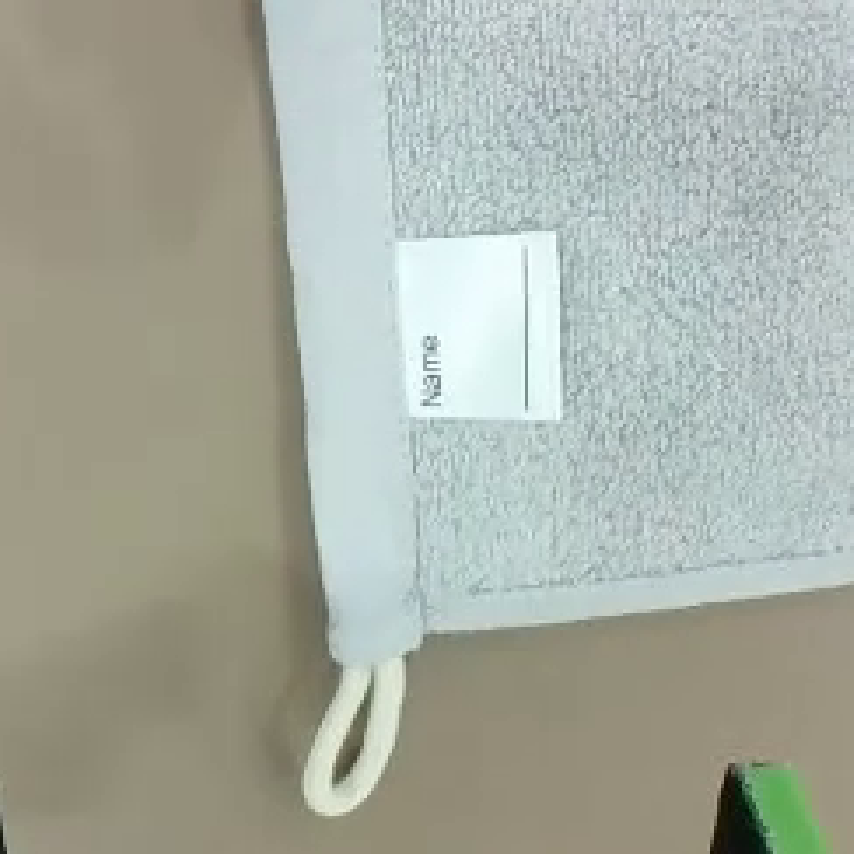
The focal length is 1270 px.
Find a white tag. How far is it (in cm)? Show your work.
Position in the image: (481, 295)
Endpoints: (476, 237), (482, 419)
Apparent size = √((482 - 476)² + (419 - 237)²) = 182 px
Physical size ≈ 3.1 cm
Depth = focal length · physical size / apparent size = 1270 · 3.1 / 182 = 21.6 cm
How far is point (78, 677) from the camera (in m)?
0.228
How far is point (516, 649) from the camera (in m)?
0.234
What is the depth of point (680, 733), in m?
0.244
